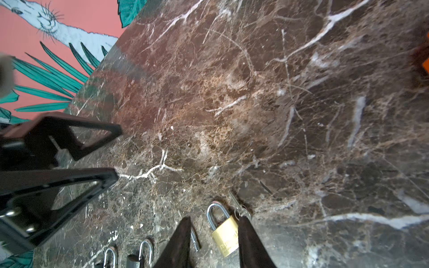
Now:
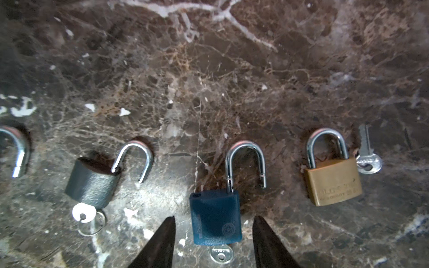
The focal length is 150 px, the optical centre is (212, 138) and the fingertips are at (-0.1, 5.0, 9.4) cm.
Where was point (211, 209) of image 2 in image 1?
out of view
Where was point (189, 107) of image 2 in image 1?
[160, 213]
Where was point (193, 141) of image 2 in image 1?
[165, 231]
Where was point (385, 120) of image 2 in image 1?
[246, 181]
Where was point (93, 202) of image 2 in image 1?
out of view
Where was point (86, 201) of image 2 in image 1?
out of view
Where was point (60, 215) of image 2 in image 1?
out of view
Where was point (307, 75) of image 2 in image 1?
[198, 175]
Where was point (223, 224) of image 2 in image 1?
out of view
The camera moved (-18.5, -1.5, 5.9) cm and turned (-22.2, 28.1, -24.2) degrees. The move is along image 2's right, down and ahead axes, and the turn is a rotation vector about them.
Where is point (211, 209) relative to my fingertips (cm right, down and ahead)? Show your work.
In image 1: out of view, so can't triangulate
Depth ≈ 10.9 cm
Right of the camera ≈ -0.1 cm
Down from the camera ≈ 4.8 cm
Offset = (right, down, depth) - fingertips = (-0.1, 4.8, 10.9) - (-0.1, 5.0, 9.4) = (0.0, -0.2, 1.5) cm
Would closing now pinch that exact spot? maybe
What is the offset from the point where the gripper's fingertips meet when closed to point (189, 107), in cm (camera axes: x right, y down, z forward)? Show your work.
In image 1: (160, 213)
Lens distortion: small
With the camera's turn undone = (160, 213) rotated by (22.2, -28.1, 24.2) degrees = (38, 112)
Shift in x = 38 - 189 = -151 px
Pixels from centre = 38 - 212 = -174 px
Depth = (focal length · move right - pixels from centre · move ahead) / shift = (150 · (-18.5) - (-174) · 5.9) / (-151) = (-2775 - (-1026.6)) / (-151) = -1748.4 / (-151) = 11.6 cm
Right of the camera ≈ -1.8 cm
Down from the camera ≈ -2.2 cm
Offset = (right, down, depth) - fingertips = (-1.8, -2.2, 11.6) - (-0.1, 5.0, 9.4) = (-1.7, -7.2, 2.2) cm
Would closing now pinch that exact spot? no
